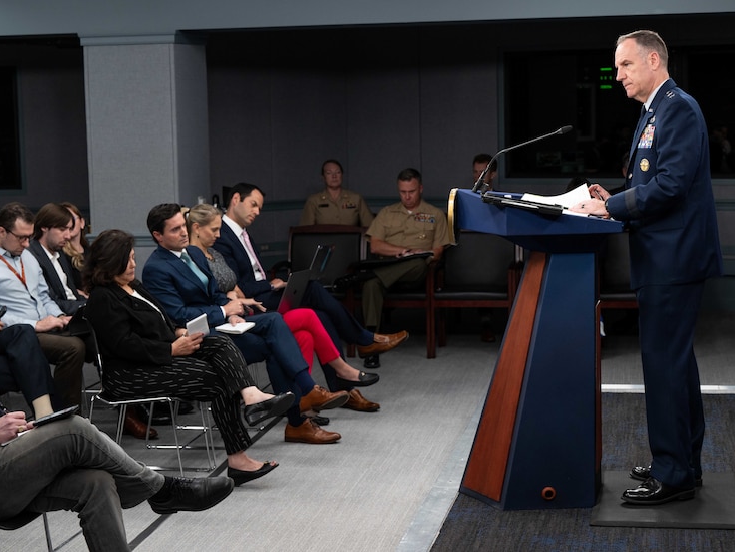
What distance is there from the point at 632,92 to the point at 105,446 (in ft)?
7.33

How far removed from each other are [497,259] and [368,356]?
1598mm

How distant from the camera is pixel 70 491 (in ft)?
11.4

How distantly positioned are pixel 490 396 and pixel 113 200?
164 inches

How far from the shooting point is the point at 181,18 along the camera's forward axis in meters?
7.57

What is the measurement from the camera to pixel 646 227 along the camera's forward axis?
13.3ft

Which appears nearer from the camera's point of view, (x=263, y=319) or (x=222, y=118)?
(x=263, y=319)

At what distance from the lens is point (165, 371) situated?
4842 mm

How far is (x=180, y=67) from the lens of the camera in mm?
7639

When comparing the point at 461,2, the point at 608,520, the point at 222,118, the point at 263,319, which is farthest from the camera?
the point at 222,118

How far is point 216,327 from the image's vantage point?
5.50 m

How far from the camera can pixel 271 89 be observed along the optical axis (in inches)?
376

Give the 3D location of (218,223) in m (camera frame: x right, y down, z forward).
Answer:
(-0.78, -0.28, 5.85)

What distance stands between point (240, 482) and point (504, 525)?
128cm

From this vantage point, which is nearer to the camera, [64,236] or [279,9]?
[64,236]

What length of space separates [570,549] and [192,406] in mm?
2903

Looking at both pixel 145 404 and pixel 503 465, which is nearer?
pixel 503 465

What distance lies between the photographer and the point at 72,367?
5395 millimetres

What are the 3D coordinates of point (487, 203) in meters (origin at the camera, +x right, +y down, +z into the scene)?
(0.45, -0.27, 4.17)

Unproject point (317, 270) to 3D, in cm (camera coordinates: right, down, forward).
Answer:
(-29, -3, 638)

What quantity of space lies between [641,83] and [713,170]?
18.5 feet

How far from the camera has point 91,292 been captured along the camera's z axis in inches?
193

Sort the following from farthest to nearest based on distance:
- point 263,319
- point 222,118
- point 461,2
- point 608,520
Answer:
point 222,118, point 461,2, point 263,319, point 608,520
